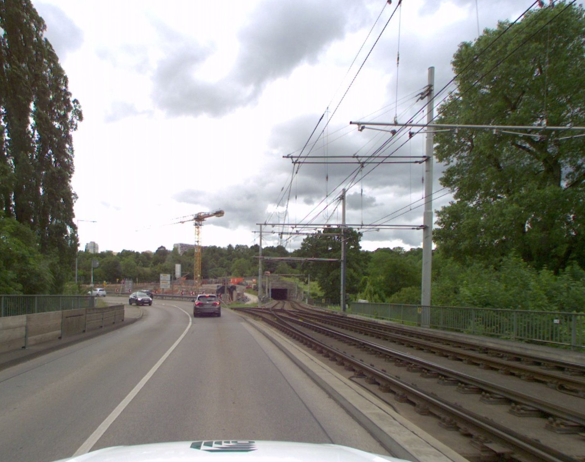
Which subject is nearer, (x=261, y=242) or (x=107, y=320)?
(x=107, y=320)

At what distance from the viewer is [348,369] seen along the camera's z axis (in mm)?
8209

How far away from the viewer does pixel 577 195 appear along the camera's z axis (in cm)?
3384

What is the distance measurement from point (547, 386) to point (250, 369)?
5236mm

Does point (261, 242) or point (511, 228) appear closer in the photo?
point (511, 228)

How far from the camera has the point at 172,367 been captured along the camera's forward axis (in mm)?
7534

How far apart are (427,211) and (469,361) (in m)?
12.5

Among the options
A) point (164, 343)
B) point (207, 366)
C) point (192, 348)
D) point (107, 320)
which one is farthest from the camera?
point (107, 320)

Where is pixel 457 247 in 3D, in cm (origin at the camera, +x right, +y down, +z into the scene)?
(1379, 172, 3800)

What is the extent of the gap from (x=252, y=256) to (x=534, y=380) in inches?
1116

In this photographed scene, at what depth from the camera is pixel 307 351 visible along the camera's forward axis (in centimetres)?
1069

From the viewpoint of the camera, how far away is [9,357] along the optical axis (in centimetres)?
708

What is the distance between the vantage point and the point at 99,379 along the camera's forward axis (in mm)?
6298

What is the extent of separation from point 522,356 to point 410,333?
5.62m

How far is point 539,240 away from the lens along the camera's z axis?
34.6 m

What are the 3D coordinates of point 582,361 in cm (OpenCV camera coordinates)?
(655, 308, 1026)

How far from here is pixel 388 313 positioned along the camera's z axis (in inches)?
967

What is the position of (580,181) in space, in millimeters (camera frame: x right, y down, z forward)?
(21811, -3352, 36803)

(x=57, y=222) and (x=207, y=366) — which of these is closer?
(x=207, y=366)

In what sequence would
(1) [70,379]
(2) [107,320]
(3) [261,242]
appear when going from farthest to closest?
(3) [261,242] → (2) [107,320] → (1) [70,379]

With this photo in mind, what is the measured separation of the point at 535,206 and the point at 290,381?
33461 millimetres

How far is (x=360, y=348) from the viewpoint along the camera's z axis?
11539mm

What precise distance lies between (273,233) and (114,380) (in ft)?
98.4
